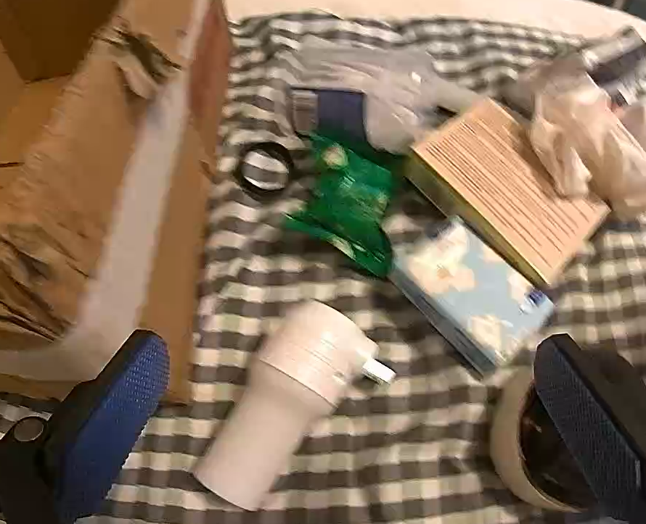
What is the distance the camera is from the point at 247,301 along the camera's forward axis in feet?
0.775

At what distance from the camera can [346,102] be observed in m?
0.232

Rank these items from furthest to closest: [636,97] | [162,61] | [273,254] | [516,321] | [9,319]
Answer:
1. [636,97]
2. [273,254]
3. [516,321]
4. [162,61]
5. [9,319]

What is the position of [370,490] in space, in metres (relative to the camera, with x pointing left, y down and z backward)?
(-0.020, 0.105, -0.184)

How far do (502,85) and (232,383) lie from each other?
0.885 ft

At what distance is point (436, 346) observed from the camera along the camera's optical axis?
210mm

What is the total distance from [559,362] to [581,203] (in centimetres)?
16.9

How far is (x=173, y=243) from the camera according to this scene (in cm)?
17.7

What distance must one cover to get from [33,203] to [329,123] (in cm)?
18.2

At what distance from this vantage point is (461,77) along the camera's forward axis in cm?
30.8

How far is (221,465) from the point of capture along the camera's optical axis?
17.4 cm

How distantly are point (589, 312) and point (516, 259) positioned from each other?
0.194 feet

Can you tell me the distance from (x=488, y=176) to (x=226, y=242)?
146 millimetres

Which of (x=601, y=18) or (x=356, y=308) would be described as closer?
(x=356, y=308)

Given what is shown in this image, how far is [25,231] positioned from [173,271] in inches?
3.57

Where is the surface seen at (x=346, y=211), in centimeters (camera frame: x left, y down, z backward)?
(-1.2, -2.6, -23.2)

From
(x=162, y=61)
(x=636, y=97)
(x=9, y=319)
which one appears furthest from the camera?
(x=636, y=97)

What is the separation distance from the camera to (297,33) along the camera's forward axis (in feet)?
1.021

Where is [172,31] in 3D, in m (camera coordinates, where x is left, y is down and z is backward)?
(0.062, -0.091, -0.156)

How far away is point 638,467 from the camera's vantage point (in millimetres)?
57

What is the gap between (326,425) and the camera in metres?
0.205

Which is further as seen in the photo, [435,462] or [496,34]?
[496,34]

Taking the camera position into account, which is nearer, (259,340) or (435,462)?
(435,462)
